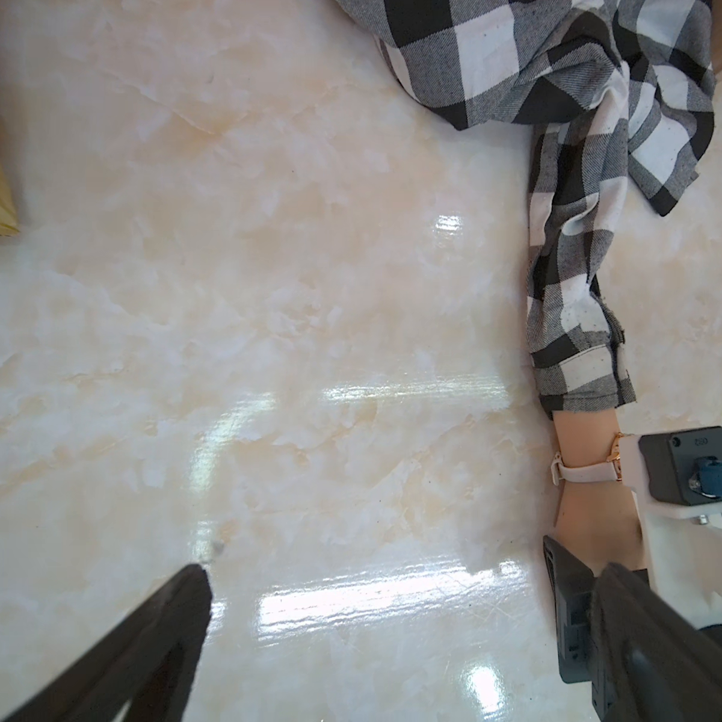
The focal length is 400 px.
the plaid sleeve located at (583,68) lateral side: right
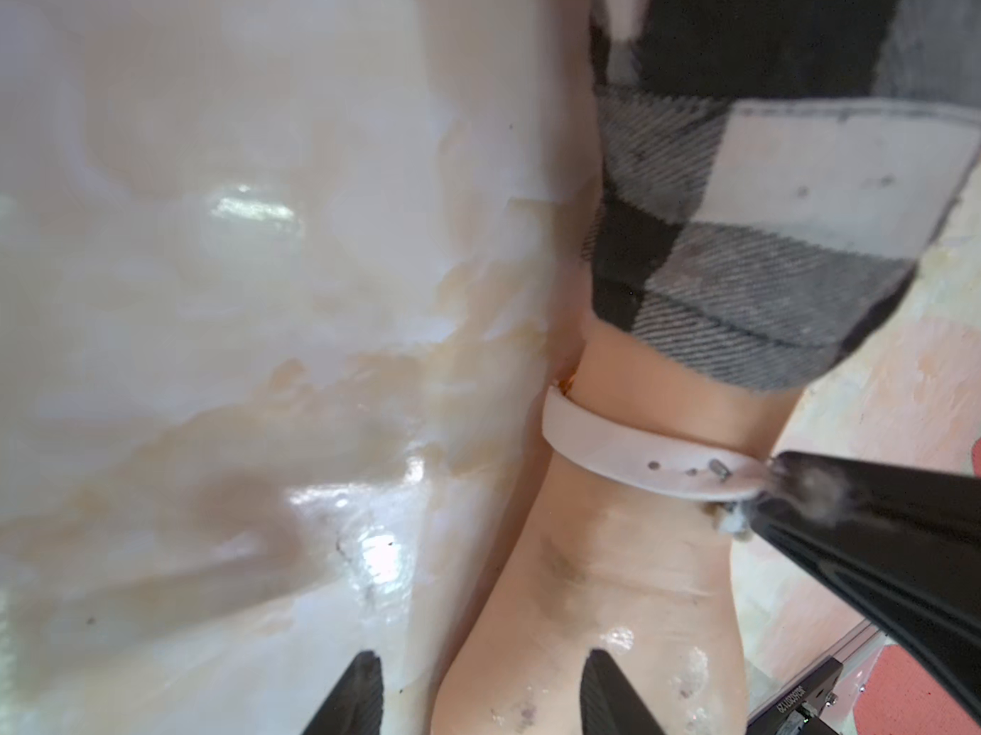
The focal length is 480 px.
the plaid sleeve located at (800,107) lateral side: right
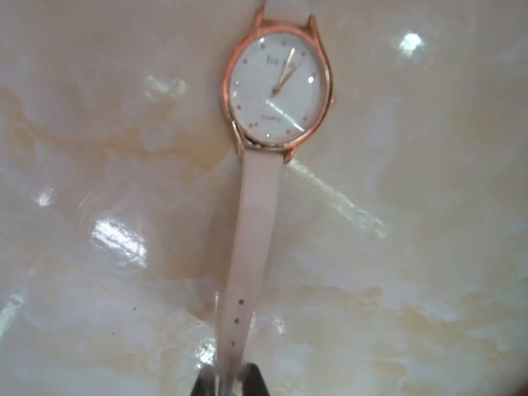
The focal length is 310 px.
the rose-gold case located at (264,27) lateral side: right
